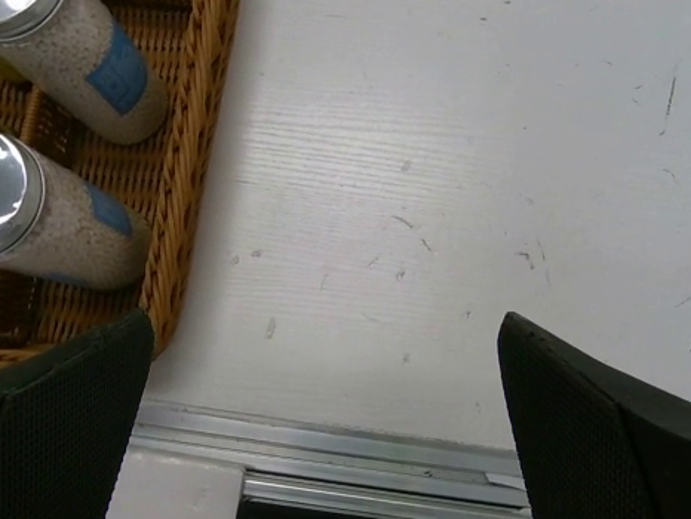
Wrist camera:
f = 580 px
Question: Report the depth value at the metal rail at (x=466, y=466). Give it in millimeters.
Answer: 371

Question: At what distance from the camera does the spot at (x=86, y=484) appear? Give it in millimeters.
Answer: 113

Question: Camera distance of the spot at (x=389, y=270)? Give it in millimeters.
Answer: 389

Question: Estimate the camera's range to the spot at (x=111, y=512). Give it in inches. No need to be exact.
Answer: 15

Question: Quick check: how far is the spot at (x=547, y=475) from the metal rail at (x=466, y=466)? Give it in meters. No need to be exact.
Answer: 0.28

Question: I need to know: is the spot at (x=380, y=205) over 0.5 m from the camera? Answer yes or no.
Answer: No

